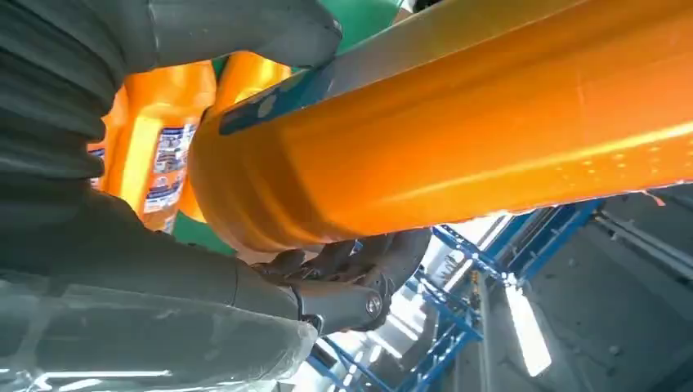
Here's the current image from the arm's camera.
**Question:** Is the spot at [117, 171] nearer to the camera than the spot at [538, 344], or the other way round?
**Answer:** the spot at [117, 171]

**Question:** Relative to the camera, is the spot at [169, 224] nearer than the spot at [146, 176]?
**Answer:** nope

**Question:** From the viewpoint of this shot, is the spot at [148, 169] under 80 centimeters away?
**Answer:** yep

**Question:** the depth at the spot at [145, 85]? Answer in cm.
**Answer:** around 28.4 centimeters

